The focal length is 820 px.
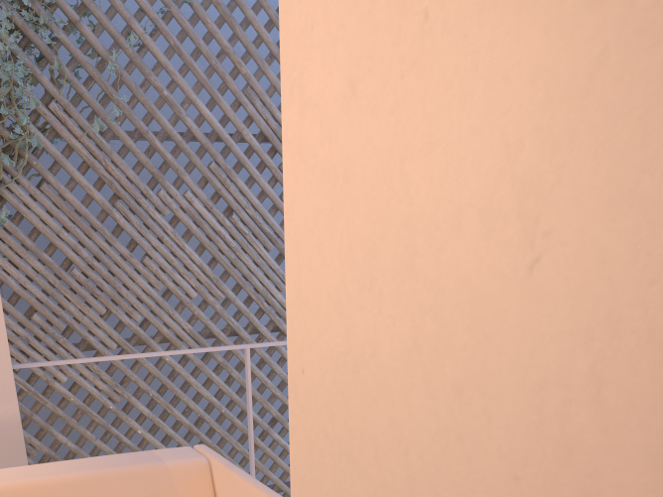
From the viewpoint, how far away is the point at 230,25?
3794mm

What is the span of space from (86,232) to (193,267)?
0.46 meters

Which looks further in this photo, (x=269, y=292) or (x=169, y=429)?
(x=269, y=292)

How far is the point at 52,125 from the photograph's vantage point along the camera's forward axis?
339cm

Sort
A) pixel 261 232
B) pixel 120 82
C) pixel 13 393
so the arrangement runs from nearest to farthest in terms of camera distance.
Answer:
pixel 13 393
pixel 120 82
pixel 261 232

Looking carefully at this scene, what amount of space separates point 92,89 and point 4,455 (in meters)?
3.33

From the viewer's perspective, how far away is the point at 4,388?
5.67 feet

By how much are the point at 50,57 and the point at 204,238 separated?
2.72 feet

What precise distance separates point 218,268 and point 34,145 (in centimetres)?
191

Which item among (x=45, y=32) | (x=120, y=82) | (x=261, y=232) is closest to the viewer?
(x=45, y=32)

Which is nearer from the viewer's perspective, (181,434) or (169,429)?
(169,429)

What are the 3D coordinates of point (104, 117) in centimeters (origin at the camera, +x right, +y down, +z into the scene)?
(-86, -45, 350)

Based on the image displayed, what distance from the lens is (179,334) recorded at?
365cm

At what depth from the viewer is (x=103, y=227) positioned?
3.48m

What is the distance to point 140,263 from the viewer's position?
356cm

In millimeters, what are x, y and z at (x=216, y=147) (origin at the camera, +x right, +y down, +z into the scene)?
(-644, -509, 5098)

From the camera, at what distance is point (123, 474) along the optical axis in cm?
147

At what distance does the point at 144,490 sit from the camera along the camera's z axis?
148 cm

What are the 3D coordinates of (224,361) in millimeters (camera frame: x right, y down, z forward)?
(-478, 471, 3767)

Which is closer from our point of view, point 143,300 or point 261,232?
point 143,300

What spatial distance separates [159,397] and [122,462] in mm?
2120

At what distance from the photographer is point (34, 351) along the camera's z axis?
331cm

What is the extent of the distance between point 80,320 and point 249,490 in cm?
222
